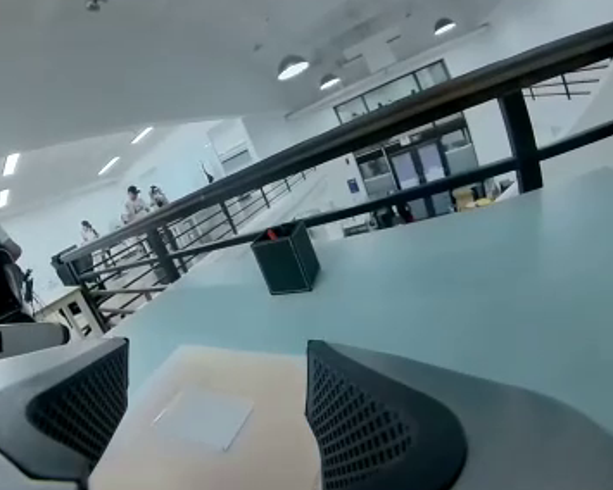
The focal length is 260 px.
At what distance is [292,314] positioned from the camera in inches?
17.69

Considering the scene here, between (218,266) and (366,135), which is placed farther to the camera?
(218,266)

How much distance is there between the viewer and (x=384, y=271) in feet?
1.57

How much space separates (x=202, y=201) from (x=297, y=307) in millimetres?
612

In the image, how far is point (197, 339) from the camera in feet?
1.50

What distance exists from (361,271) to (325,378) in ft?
1.37

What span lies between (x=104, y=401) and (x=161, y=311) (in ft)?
2.11

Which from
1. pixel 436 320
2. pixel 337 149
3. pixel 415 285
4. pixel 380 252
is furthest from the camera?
pixel 337 149

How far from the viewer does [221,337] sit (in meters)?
0.44

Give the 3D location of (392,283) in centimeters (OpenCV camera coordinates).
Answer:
(13.9, 6.2, 43.7)

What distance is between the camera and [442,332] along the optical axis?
308mm

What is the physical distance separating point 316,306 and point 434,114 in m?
0.51

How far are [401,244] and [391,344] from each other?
268 millimetres

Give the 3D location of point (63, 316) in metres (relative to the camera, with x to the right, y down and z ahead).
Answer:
(-1.626, 0.575, 1.277)

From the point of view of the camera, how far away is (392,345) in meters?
0.32

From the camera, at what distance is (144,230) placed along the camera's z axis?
108.2 centimetres

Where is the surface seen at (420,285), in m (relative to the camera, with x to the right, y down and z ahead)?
(0.172, 0.061, 0.407)

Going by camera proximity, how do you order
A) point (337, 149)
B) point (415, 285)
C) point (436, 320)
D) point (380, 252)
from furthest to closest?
1. point (337, 149)
2. point (380, 252)
3. point (415, 285)
4. point (436, 320)

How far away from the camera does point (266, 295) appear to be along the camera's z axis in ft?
1.77

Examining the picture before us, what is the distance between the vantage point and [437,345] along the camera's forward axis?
0.29 metres

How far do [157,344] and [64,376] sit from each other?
507 millimetres

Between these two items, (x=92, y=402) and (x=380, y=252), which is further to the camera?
(x=380, y=252)

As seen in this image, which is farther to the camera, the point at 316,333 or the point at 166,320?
the point at 166,320
